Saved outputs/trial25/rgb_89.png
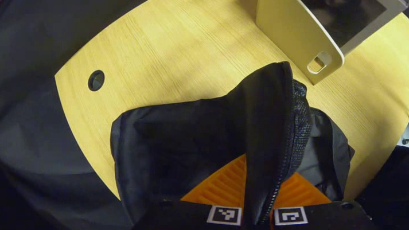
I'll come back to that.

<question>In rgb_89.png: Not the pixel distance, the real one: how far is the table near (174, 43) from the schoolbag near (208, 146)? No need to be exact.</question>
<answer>27 centimetres</answer>
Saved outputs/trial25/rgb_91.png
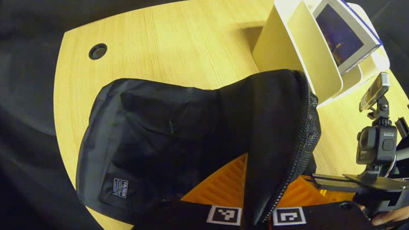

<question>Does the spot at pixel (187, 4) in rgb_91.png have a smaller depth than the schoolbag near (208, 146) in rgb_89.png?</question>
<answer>Nope</answer>
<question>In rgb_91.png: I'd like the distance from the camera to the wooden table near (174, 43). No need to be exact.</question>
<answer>44 centimetres</answer>
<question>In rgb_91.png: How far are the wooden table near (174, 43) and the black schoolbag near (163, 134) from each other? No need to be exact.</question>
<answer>27 centimetres</answer>
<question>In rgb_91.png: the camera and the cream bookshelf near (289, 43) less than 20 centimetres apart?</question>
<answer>Nope</answer>
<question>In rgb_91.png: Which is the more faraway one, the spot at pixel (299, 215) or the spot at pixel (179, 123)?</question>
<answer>The spot at pixel (179, 123)</answer>
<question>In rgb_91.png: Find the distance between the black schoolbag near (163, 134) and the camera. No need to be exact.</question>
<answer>33 centimetres</answer>
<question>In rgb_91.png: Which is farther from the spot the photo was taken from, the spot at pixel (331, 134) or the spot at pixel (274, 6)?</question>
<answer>The spot at pixel (331, 134)</answer>
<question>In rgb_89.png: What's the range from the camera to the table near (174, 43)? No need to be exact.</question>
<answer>39 centimetres</answer>
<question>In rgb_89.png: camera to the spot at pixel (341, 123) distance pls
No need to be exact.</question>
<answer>32 centimetres</answer>
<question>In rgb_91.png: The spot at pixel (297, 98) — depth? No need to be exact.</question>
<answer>10 centimetres</answer>
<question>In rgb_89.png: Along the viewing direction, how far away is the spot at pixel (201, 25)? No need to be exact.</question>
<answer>39 centimetres</answer>
